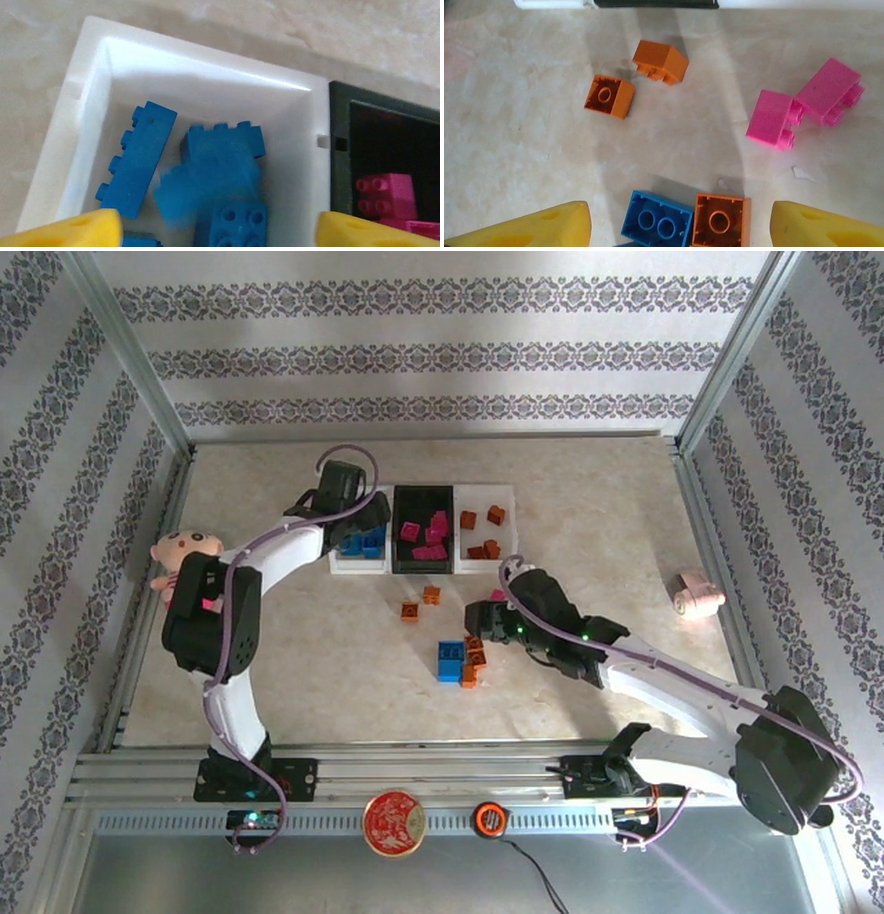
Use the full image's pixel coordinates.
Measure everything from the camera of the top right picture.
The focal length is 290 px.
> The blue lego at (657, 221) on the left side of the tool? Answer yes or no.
yes
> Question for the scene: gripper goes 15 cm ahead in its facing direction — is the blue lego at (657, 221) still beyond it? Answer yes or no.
no
